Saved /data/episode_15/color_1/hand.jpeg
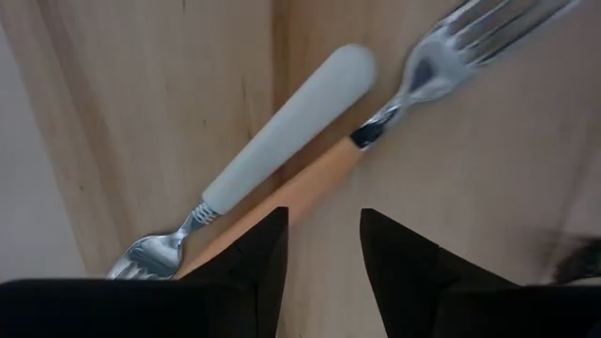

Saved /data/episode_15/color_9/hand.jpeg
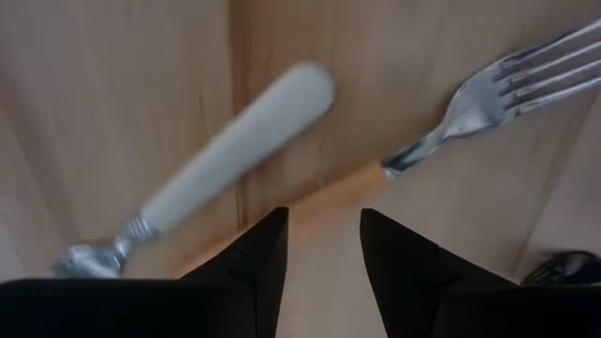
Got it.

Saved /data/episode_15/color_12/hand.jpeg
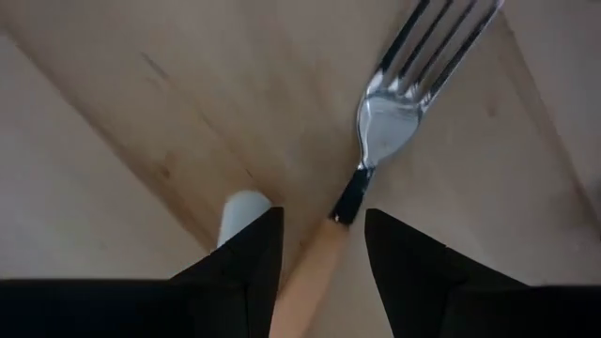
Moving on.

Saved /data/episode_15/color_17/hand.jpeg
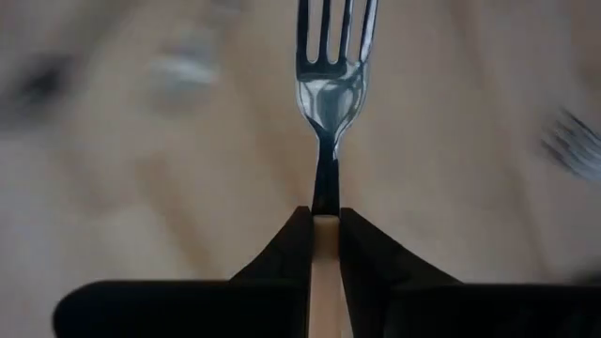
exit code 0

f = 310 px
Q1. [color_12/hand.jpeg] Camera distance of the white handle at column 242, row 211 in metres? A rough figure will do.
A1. 0.11 metres.

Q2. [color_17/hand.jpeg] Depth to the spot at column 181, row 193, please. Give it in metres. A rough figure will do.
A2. 0.21 metres.

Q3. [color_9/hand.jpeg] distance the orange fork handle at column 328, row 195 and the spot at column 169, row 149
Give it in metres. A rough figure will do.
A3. 0.06 metres.

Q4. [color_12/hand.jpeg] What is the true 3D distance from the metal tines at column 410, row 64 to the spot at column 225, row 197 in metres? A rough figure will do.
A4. 0.08 metres.

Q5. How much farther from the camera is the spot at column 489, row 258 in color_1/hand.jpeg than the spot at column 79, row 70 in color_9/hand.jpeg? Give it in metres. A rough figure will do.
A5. 0.05 metres.

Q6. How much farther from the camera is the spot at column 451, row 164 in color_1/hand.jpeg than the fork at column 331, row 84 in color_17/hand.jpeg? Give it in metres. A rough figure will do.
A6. 0.04 metres.

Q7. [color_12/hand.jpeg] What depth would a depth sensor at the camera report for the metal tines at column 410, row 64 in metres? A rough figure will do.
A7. 0.10 metres.

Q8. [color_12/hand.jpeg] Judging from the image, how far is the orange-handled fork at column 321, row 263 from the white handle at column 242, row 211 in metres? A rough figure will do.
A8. 0.04 metres.

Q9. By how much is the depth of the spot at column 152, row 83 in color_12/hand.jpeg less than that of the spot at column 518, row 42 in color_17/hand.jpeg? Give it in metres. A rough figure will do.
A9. 0.08 metres.

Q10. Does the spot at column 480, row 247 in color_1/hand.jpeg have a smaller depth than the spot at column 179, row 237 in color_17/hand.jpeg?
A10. Yep.

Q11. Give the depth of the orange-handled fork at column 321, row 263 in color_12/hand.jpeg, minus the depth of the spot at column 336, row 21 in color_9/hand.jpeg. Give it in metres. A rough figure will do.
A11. 0.02 metres.

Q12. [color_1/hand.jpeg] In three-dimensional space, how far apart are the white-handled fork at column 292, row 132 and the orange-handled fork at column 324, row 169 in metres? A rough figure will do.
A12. 0.02 metres.

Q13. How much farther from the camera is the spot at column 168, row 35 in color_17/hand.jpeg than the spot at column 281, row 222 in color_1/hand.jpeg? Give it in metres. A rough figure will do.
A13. 0.10 metres.

